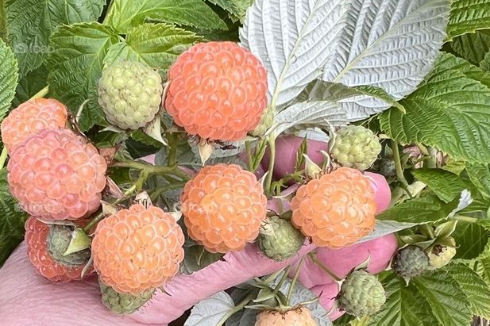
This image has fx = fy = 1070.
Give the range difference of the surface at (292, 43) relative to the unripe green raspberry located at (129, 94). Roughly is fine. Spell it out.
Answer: Four centimetres
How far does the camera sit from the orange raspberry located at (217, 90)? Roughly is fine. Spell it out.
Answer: Twenty-three centimetres
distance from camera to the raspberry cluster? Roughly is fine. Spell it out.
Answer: Twenty-four centimetres
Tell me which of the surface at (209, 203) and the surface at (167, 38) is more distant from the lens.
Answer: The surface at (167, 38)
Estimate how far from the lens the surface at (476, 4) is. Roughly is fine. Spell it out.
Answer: Thirty centimetres
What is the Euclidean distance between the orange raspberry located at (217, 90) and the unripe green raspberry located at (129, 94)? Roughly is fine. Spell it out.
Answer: Two centimetres
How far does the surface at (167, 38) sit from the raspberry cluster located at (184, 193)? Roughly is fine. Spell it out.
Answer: Six centimetres
